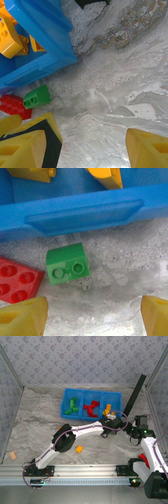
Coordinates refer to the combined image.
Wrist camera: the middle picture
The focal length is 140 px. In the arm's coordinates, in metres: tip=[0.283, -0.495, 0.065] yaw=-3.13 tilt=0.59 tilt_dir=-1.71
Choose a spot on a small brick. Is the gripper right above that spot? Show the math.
Small brick: at (67, 264)
Where the gripper would land: (89, 294)
Gap right in the picture ≈ -0.019 m
Gap up in the picture ≈ 0.026 m
Picture right, in the arm's axes = (cos(yaw), sin(yaw)) = (cos(-3.13), sin(-3.13)) = (-1.000, -0.012)
Picture up, in the arm's axes = (-sin(yaw), cos(yaw)) = (0.012, -1.000)
Move = gap right · picture right + gap up · picture up = -0.019 · (-1.000, -0.012) + 0.026 · (0.012, -1.000) = (0.019, -0.026) m
New position = tip + move = (0.283, -0.495) + (0.019, -0.026) = (0.302, -0.521) m
Length of the move = √(0.019² + (-0.026)²) = 0.032 m
Lined up (within 0.02 m)? 0.032 ≥ 0.02, so no
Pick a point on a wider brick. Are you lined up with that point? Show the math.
Wider brick: at (6, 280)
Where the gripper would land: (89, 294)
Gap right in the picture ≈ -0.070 m
Gap up in the picture ≈ 0.014 m
Picture right, in the arm's axes = (cos(yaw), sin(yaw)) = (cos(-3.13), sin(-3.13)) = (-1.000, -0.012)
Picture up, in the arm's axes = (-sin(yaw), cos(yaw)) = (0.012, -1.000)
Move = gap right · picture right + gap up · picture up = -0.070 · (-1.000, -0.012) + 0.014 · (0.012, -1.000) = (0.070, -0.013) m
New position = tip + move = (0.283, -0.495) + (0.070, -0.013) = (0.353, -0.508) m
Length of the move = √(0.070² + (-0.013)²) = 0.071 m
Lined up (within 0.02 m)? 0.071 ≥ 0.02, so no
